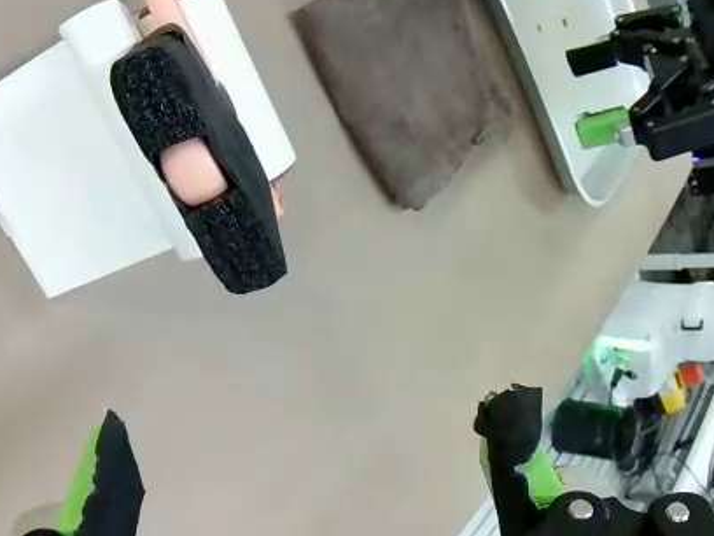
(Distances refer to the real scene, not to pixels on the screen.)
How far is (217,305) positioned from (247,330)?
0.03m

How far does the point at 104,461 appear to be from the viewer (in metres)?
0.12

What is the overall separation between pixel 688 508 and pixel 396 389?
14.16 inches

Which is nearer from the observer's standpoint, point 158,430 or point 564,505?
point 564,505

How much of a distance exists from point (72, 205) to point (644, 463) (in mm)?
1076

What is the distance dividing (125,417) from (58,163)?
140mm

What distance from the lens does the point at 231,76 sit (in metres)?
0.29

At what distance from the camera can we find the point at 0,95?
24.5cm

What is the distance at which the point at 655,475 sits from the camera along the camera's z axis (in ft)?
3.40

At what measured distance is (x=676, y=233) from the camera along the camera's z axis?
2269 millimetres

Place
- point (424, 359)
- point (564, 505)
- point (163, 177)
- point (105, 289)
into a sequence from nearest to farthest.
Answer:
point (564, 505) → point (163, 177) → point (105, 289) → point (424, 359)

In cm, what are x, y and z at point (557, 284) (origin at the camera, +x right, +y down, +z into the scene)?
(19.6, 1.6, 59.8)

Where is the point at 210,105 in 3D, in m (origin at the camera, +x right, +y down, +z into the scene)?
(-0.043, -0.048, 0.179)

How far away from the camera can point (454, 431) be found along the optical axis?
1.614 ft

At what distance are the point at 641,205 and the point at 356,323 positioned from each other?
19.45 inches

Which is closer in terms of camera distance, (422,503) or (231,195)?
(231,195)

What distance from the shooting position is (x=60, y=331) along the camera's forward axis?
293 millimetres

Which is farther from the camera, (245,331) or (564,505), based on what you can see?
(245,331)

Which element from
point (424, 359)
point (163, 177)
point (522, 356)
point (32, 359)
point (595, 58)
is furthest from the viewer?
point (522, 356)

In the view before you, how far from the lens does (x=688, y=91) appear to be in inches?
13.59

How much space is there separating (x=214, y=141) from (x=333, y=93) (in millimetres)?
245

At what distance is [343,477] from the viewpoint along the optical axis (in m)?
0.42

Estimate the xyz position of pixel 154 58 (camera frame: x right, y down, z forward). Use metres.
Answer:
(-0.056, -0.058, 0.162)
